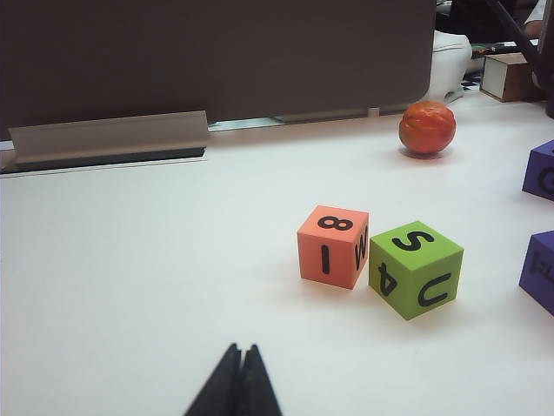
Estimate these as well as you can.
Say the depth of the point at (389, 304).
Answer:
325mm from the camera.
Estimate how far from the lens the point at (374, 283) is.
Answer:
Its depth is about 338mm.
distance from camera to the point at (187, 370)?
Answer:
Estimated at 288mm.
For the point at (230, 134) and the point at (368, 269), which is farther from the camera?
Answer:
My answer is the point at (230, 134).
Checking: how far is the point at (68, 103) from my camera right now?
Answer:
It's roughly 747mm from the lens.
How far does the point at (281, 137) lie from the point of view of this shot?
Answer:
The camera is 721mm from the point at (281, 137).
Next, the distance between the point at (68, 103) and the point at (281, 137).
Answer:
They're about 404mm apart.
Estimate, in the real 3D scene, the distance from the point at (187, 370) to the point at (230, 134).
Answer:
Estimated: 538mm.
